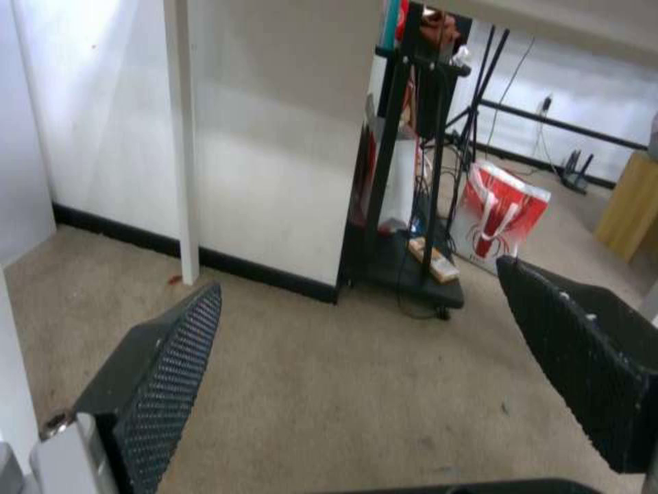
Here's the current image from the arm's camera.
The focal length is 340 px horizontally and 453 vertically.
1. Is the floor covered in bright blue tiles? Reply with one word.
No
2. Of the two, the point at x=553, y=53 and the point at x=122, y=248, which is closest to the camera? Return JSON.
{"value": "point at x=122, y=248"}
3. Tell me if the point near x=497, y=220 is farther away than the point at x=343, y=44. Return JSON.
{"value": true}
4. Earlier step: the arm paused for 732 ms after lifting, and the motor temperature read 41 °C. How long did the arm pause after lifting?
The arm paused for 732 ms after lifting.
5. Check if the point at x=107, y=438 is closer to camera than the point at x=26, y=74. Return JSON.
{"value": true}
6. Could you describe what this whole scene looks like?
Two dark, ridged gripper fingers reach in over a beige carpeted floor, with white panels edged in black along the left and middle. Behind them stands a black wheeled stand holding assorted items, with a red-and-white bag or box on the floor beside it. Further back are a white wall, some cables and a yellowish-brown block-like object at the right.
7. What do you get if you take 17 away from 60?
Taking 17 away from 60 leaves 43.
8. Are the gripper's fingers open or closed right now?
Open, fingers wide apart
